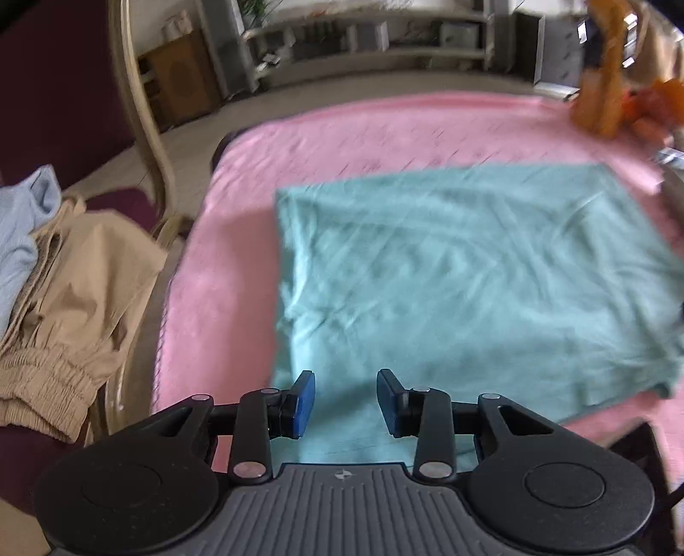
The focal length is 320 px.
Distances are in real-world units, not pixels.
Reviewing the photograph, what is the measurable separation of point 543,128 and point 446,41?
6.317 ft

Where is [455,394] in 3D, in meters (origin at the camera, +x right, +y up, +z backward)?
(0.061, -0.050, -0.163)

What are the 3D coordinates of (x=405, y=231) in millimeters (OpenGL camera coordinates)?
(46, 54, -235)

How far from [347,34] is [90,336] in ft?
7.004

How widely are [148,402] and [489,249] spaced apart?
0.275m

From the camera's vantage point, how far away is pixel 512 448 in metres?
0.063

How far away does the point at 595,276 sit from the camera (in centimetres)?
19.2

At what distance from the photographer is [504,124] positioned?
0.364 meters

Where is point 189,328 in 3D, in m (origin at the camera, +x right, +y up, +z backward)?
(-0.116, -0.020, -0.217)

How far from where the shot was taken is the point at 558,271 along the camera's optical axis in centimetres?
20.0

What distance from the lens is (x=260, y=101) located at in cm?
165.9

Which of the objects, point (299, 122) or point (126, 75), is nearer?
point (126, 75)

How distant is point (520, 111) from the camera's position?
395 millimetres

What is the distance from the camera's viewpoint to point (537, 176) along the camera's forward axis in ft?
0.896

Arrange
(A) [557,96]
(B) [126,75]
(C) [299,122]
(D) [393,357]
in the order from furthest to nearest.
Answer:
1. (A) [557,96]
2. (C) [299,122]
3. (B) [126,75]
4. (D) [393,357]

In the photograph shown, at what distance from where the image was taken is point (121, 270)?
7.85 inches

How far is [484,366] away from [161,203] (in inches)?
14.94

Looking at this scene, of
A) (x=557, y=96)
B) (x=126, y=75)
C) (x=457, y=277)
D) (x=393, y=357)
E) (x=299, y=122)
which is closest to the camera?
(x=393, y=357)

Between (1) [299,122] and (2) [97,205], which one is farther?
(1) [299,122]

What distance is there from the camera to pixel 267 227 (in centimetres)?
27.3

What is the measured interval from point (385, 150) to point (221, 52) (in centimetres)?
201.2

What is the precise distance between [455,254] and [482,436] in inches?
6.34

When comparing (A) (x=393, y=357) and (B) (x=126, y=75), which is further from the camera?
(B) (x=126, y=75)
